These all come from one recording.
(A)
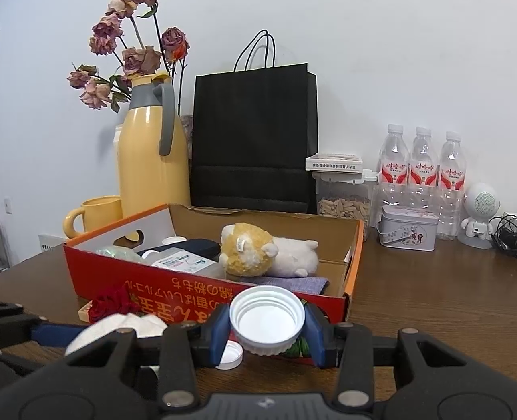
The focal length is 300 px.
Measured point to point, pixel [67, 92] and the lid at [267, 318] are 115 centimetres apart.
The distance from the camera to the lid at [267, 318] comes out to 14 centimetres.
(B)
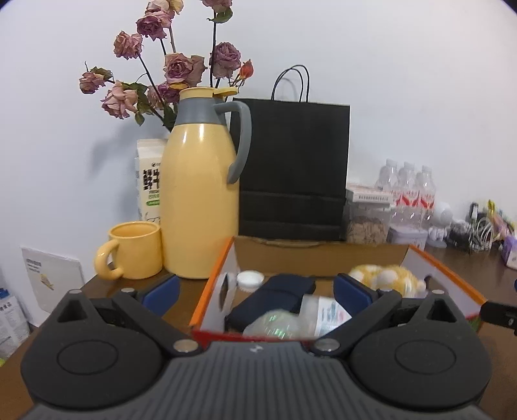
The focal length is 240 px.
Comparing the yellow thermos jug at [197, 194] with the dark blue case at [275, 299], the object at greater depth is the yellow thermos jug.
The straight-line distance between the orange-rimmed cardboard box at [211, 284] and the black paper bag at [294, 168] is 33 centimetres.
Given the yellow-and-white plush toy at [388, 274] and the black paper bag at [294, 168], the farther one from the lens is the black paper bag.
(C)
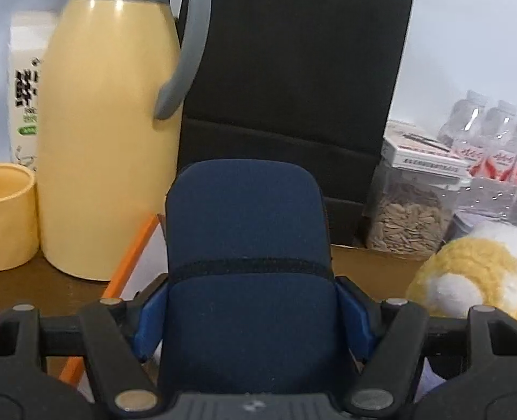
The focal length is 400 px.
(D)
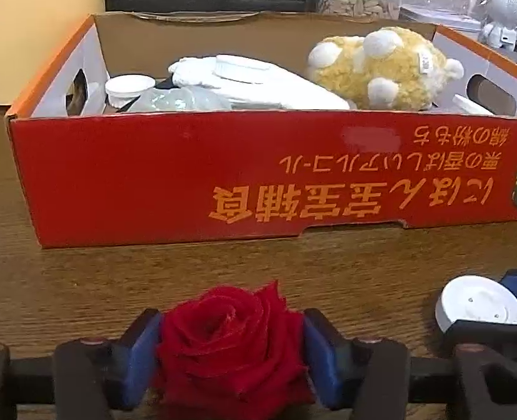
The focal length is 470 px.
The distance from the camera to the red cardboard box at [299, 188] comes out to 22 centimetres.
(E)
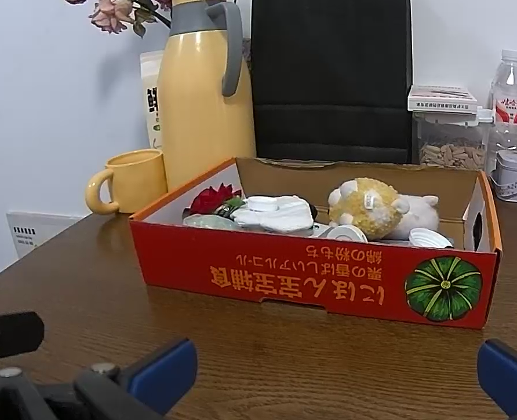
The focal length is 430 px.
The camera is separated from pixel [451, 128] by 57 centimetres.
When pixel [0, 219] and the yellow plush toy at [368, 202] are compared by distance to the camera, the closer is the yellow plush toy at [368, 202].
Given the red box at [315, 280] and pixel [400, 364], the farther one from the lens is the red box at [315, 280].
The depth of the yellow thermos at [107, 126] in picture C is 30 centimetres.
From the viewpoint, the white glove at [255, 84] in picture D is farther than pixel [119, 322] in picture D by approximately 6 centimetres.
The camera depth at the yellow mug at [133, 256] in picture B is 35 centimetres.
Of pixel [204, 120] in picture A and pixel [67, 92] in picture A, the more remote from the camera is pixel [67, 92] in picture A.
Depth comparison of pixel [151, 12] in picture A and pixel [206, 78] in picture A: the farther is pixel [206, 78] in picture A.
